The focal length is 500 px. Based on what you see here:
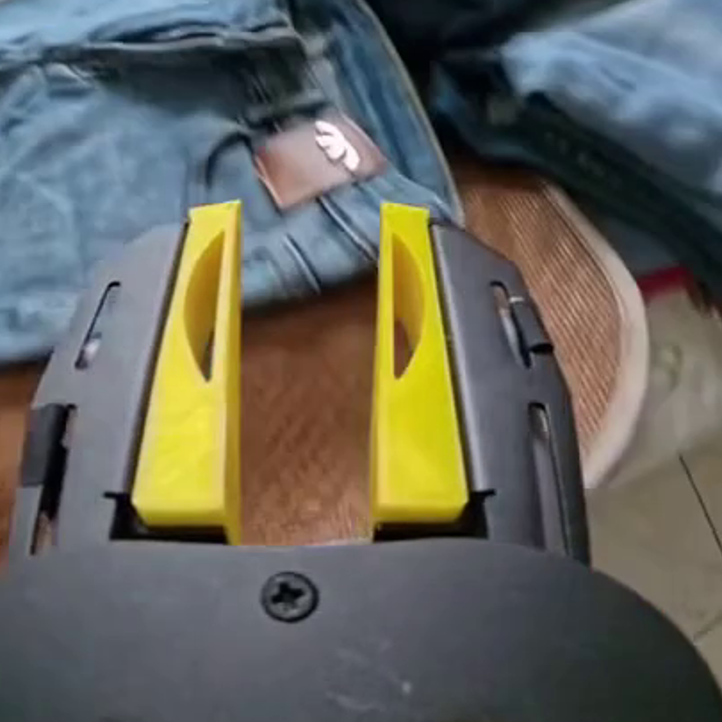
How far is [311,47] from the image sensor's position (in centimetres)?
44.3

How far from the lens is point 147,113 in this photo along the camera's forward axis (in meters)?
0.408

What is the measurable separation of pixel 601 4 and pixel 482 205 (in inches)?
14.86

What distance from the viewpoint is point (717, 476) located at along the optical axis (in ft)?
3.473

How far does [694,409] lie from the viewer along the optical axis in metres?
0.363

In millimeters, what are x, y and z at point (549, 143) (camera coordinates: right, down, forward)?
(171, -183, 398)

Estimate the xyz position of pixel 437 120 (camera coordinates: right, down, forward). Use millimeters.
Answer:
(73, -215, 420)

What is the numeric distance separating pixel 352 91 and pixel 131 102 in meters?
0.220

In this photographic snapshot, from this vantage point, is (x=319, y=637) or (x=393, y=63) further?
(x=393, y=63)

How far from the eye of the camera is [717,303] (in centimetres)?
39.3

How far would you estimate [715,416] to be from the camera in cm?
36.6

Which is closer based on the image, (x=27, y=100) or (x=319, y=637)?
(x=319, y=637)

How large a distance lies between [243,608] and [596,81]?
16.95 inches

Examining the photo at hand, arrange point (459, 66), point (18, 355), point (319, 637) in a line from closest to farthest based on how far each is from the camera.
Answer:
point (319, 637)
point (18, 355)
point (459, 66)

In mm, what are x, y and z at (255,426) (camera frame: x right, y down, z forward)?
(-66, 44, 323)

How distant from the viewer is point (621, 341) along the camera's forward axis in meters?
0.328

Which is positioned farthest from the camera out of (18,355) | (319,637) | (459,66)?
(459,66)

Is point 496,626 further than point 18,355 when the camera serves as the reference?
No

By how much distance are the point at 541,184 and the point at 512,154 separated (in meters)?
0.038

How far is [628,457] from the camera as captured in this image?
1.143 feet

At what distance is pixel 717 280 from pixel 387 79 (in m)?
0.356

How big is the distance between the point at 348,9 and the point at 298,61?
9.8 centimetres

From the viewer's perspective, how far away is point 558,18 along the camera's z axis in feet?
1.514
